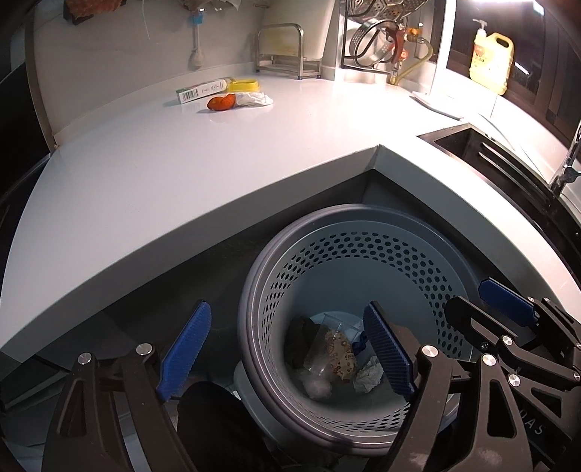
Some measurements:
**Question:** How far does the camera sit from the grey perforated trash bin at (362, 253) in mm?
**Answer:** approx. 319mm

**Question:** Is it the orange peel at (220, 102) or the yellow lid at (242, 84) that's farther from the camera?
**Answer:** the yellow lid

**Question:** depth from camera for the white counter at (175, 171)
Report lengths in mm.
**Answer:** approx. 196mm

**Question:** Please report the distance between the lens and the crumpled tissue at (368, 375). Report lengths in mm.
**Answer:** approx. 311mm

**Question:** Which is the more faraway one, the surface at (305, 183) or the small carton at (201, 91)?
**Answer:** the small carton at (201, 91)

